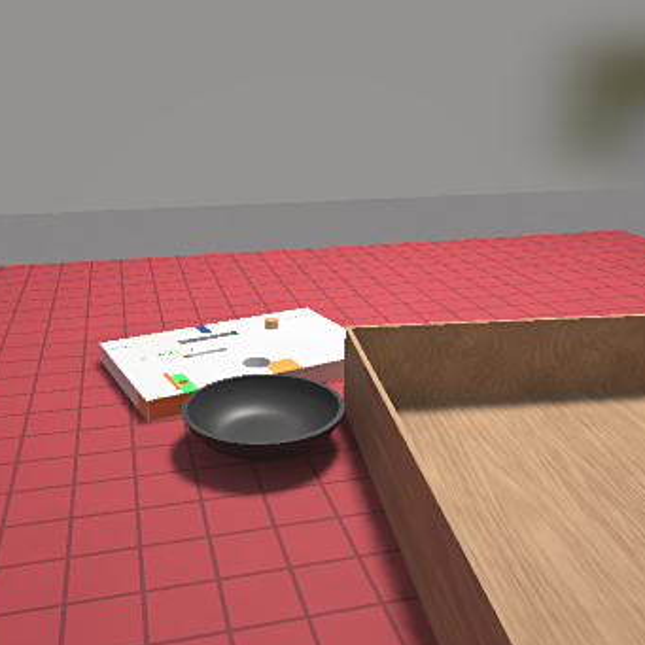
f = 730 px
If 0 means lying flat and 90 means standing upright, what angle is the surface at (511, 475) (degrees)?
0°

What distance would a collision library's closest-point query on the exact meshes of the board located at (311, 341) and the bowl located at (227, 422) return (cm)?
1.3 cm

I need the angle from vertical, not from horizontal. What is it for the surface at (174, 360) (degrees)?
90°

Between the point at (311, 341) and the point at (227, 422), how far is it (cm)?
12.0 cm

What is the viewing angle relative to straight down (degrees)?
71°

